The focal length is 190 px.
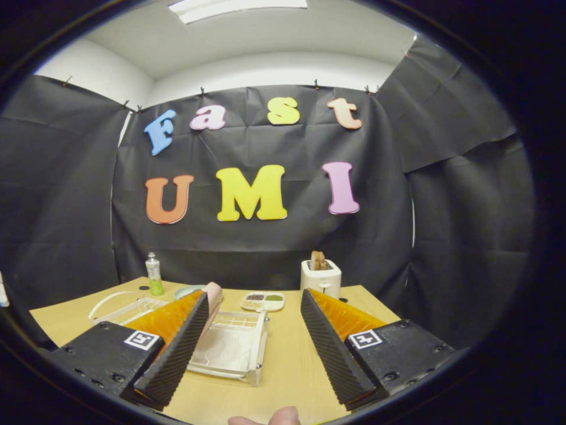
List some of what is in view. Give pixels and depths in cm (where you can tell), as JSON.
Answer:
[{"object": "white toaster", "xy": [321, 279], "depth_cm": 56.9}, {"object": "white dish rack", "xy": [234, 349], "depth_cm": 32.1}, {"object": "divided tray", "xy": [262, 302], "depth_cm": 64.3}, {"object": "white basket", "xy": [128, 309], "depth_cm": 33.5}, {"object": "pale pink plate", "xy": [214, 293]}, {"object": "wooden table", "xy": [289, 366]}]

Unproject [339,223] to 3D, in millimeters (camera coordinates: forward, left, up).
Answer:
(925, -284, -61)

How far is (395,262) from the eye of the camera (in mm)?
887

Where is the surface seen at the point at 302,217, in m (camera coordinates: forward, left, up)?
(0.928, -0.094, -0.028)

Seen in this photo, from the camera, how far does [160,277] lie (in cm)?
64.2

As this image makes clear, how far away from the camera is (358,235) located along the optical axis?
3.014 feet

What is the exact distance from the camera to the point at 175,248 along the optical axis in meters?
0.895

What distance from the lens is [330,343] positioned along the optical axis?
73mm

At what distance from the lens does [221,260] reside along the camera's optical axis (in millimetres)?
898

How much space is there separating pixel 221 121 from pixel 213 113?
10.0 cm

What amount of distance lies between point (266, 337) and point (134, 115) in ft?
5.533

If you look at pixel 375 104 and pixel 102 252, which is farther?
pixel 375 104

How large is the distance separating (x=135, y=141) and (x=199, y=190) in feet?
2.194

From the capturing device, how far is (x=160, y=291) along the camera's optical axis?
0.618m

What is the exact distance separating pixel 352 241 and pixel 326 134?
0.676m

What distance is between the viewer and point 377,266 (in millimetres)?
897
